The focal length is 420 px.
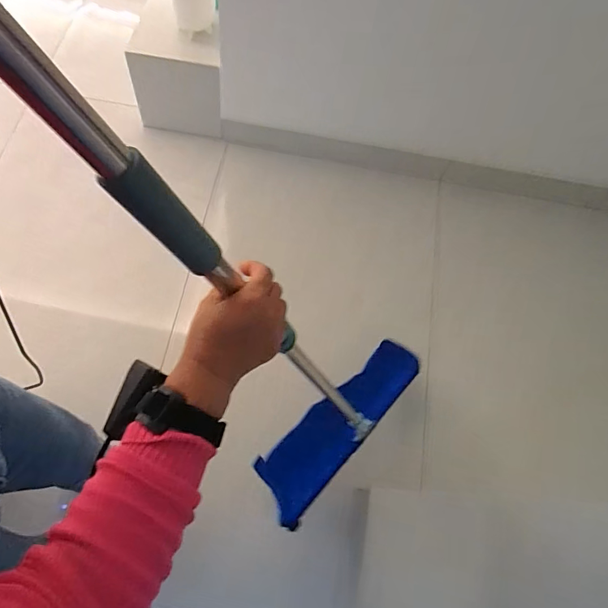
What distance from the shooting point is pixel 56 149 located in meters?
1.161

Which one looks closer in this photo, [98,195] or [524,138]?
[98,195]

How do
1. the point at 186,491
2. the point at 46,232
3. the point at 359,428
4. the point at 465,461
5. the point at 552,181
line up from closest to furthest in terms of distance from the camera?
the point at 186,491 → the point at 359,428 → the point at 46,232 → the point at 465,461 → the point at 552,181

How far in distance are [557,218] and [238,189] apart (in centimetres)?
109.2

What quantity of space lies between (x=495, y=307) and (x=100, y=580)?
1709mm

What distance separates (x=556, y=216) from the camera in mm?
1576

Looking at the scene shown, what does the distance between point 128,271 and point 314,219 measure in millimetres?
680

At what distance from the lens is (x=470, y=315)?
1717 mm

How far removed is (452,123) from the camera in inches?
52.15

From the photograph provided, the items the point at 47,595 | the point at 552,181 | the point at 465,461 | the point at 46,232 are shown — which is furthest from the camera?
the point at 552,181

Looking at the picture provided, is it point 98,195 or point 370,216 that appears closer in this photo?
point 98,195

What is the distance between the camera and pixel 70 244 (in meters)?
1.251

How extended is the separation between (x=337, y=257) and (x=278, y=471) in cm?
89.4

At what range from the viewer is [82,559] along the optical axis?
9.38 inches

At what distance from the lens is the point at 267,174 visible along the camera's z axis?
58.76 inches

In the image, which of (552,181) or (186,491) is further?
(552,181)

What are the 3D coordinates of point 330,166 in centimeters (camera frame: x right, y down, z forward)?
(7.8, -45.7, 146.4)

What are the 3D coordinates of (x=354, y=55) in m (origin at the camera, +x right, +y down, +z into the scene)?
(0.132, -0.704, 1.264)

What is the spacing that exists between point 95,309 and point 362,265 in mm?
957

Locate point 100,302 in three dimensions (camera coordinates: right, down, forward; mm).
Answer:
(-679, -4, 1322)

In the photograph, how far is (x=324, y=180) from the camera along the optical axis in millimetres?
1493

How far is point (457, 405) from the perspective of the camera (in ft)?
4.763

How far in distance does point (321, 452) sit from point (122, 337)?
81.6 cm
